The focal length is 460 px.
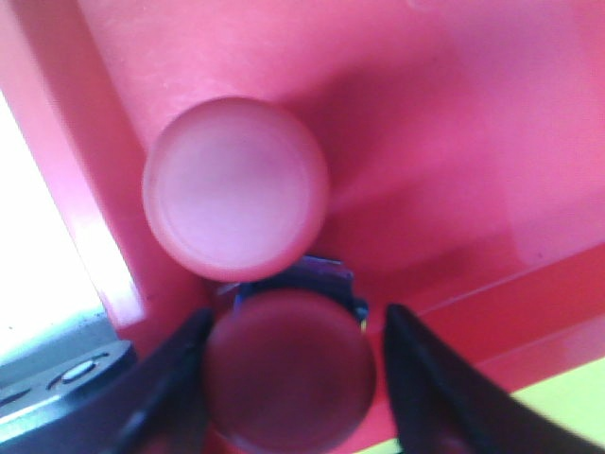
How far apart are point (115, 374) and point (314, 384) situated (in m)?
0.051

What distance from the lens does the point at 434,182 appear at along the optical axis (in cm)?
17.3

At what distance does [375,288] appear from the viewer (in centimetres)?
17.7

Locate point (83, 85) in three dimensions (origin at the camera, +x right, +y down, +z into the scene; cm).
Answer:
(-7.0, -4.2, 15.2)

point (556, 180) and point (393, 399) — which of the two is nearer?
point (393, 399)

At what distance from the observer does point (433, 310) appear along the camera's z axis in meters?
0.176

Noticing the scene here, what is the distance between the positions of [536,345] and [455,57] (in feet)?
0.335

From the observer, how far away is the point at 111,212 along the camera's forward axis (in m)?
0.145

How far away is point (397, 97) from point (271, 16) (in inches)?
2.10

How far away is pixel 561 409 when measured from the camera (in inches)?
7.32

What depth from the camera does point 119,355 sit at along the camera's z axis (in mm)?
121

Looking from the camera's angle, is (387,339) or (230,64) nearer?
(387,339)

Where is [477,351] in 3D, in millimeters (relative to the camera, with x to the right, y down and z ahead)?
(59, 45, 154)

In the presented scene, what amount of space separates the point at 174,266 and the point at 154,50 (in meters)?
0.077

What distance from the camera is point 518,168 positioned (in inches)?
6.81

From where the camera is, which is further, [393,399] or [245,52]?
[245,52]

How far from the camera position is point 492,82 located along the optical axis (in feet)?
0.556

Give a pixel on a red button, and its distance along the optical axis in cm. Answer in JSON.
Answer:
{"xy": [236, 187], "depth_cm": 9.5}

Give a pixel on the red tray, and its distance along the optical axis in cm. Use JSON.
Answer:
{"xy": [454, 123], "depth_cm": 17.1}
